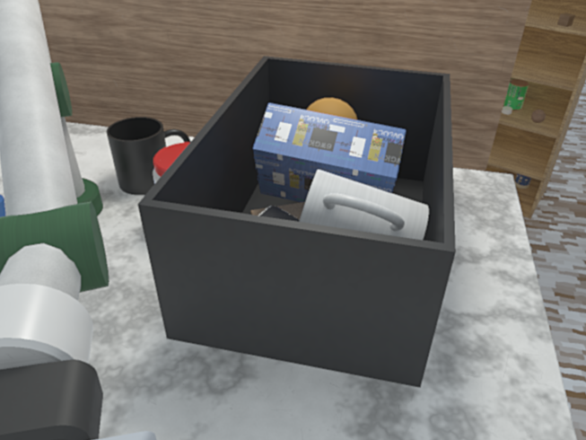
**Question:** So how far away from us is the mug at (137, 153) in this picture? Round it.
**Answer:** about 70cm

**Question:** Need to know the nearer one: the box at (324, 148) or point (121, 183).
**Answer:** the box at (324, 148)

**Question:** Depth check: is point (486, 174) in front of point (280, 155) from the camera's point of view?
**Answer:** no

**Question:** How much distance separates the camera from point (101, 57)? Round it.
**Answer:** about 112cm

**Question:** i need the depth for point (191, 288)
Round it.
**Answer:** about 47cm

**Question:** What's the distance from my viewpoint to point (254, 91)? Round it.
**Answer:** about 67cm

**Question:** Depth to point (170, 298), please. Round it.
**Answer:** about 49cm

**Question:** Distance, the box at (324, 148) to the mug at (137, 153)? Round it.
**Answer:** about 29cm

